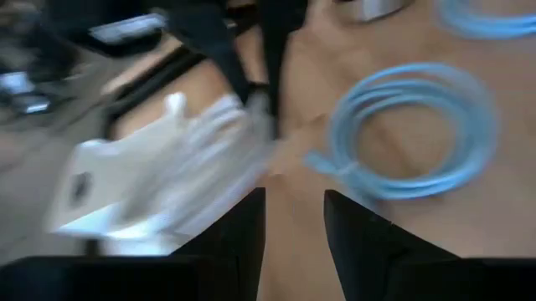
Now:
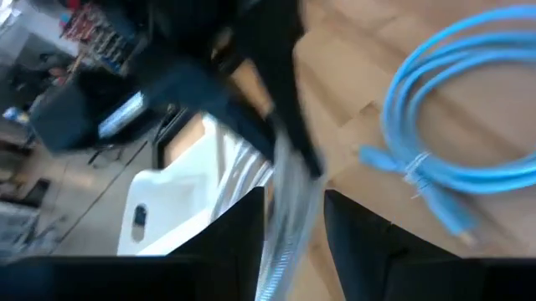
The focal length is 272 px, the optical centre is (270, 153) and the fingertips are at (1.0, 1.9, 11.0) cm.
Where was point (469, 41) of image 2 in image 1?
[404, 82]
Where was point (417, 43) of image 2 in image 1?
[367, 74]
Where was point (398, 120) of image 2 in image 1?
[340, 133]
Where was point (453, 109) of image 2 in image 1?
[383, 132]
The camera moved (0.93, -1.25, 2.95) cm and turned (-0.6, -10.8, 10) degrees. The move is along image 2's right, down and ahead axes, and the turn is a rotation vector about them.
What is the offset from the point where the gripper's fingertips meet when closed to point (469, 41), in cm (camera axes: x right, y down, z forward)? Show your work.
In image 1: (404, 82)
Lens distortion: small, but the parallax is too slight for a reliable depth
Depth ~ 22.5 cm
Right of the camera ~ 16.7 cm
Down from the camera ~ -9.4 cm
From the fingertips = (right, down, depth) - fingertips = (16.7, -9.4, 22.5) - (1.0, 1.9, 11.0) = (15.7, -11.3, 11.5) cm
If I closed now, would that point be between the fingertips? no
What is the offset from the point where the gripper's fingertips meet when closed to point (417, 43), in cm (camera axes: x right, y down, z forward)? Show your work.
In image 1: (367, 74)
Lens distortion: small
Without the rotation = (367, 74) rotated by (0.6, 10.8, -10) degrees = (412, 42)
Shift in x = 412 - 417 = -5 px, too small to triangulate
Depth ~ 27.3 cm
Right of the camera ~ 15.0 cm
Down from the camera ~ -11.2 cm
From the fingertips = (right, down, depth) - fingertips = (15.0, -11.2, 27.3) - (1.0, 1.9, 11.0) = (14.0, -13.1, 16.3) cm
If I closed now, would that point be between the fingertips? no
